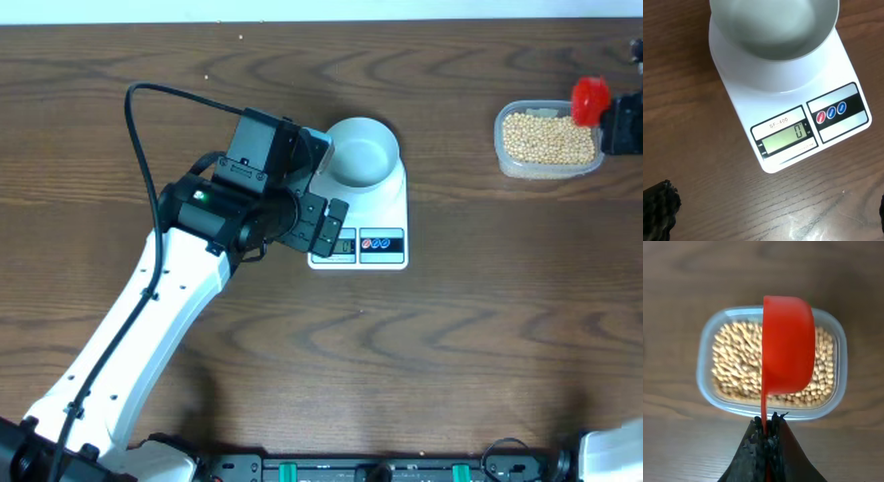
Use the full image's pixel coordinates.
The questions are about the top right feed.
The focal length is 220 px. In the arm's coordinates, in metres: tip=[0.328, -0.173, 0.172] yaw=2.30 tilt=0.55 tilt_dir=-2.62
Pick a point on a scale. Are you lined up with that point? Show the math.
Scale: pixel (786, 100)
Where the gripper would land: (762, 160)
Gap right in the picture ≈ 0.027 m
Gap up in the picture ≈ 0.070 m
Picture right, in the arm's axes = (cos(yaw), sin(yaw)) = (cos(2.30), sin(2.30)) = (-0.666, 0.746)
Picture up, in the arm's axes = (-sin(yaw), cos(yaw)) = (-0.746, -0.666)
Move = gap right × picture right + gap up × picture up = 0.027 × (-0.666, 0.746) + 0.070 × (-0.746, -0.666) = (-0.070, -0.026) m
New position = tip + move = (0.328, -0.173) + (-0.070, -0.026) = (0.258, -0.199) m
Distance to move = √((-0.070)² + (-0.026)²) = 0.075 m
Lined up (within 0.02 m)? 0.075 ≥ 0.02, so no
